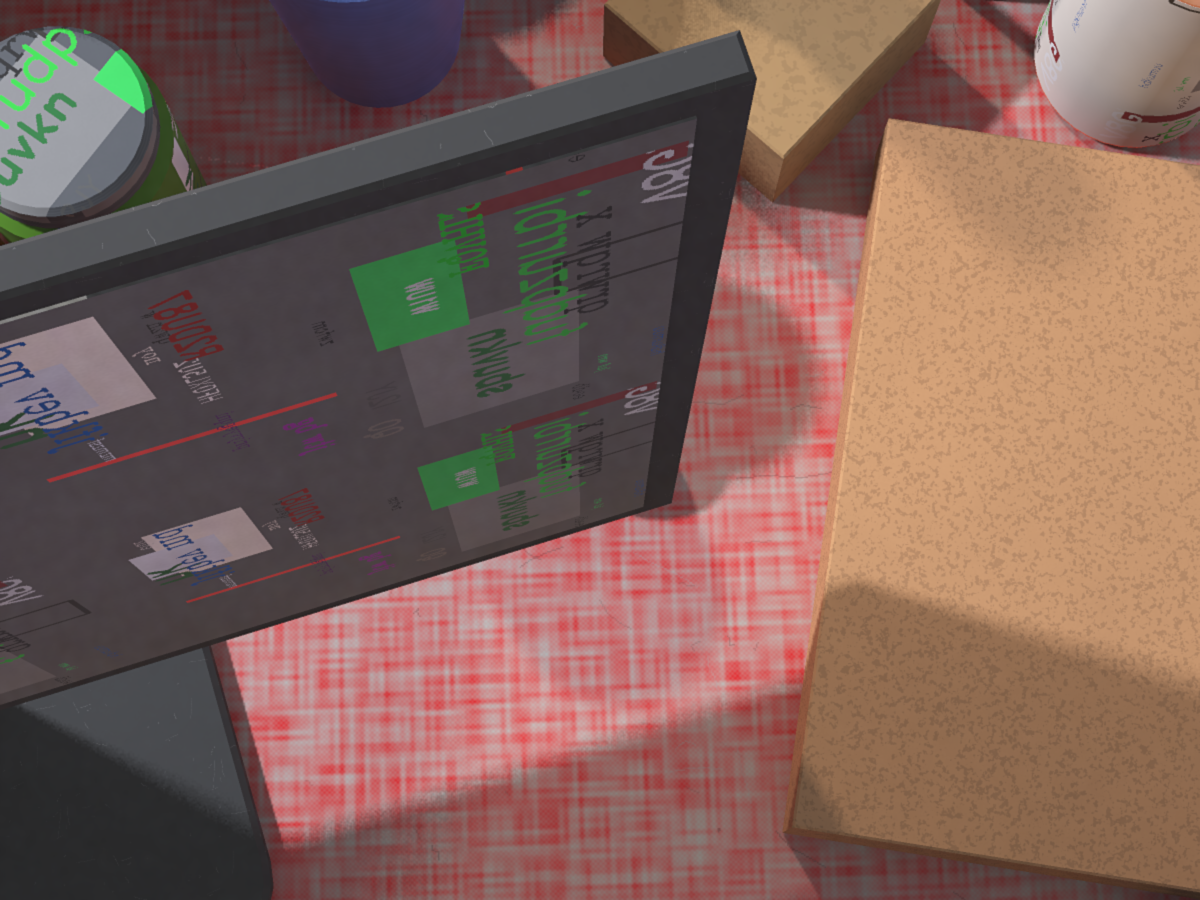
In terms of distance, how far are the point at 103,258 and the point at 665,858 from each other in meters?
0.433

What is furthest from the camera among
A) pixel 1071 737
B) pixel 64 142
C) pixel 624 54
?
pixel 624 54

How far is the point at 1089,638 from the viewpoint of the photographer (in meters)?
0.690

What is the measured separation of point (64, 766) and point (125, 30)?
10.05 inches

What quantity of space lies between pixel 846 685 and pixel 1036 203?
0.170 meters

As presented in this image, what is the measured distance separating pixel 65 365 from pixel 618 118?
98mm

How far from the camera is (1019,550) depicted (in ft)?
2.282

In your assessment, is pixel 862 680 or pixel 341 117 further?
pixel 341 117

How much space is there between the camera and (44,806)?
2.300ft

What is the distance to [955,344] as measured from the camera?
2.330 ft

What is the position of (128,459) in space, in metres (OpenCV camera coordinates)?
(-0.088, 0.002, 0.414)

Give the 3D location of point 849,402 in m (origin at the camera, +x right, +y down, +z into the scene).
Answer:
(0.080, -0.015, 0.708)

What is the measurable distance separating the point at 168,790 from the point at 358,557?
173 mm

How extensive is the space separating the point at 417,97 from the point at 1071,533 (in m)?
0.266

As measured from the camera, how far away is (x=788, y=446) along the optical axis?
73.9 cm

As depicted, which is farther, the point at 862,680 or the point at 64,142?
the point at 862,680

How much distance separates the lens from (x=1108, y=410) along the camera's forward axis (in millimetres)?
706

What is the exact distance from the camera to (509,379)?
1.457 feet

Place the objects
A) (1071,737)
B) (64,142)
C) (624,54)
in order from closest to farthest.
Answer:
(64,142) → (1071,737) → (624,54)

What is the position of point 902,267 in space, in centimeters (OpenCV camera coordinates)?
(9.8, -5.9, 71.6)

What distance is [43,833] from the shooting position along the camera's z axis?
699mm

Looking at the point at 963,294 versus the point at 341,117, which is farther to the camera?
the point at 341,117

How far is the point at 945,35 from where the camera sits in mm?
771
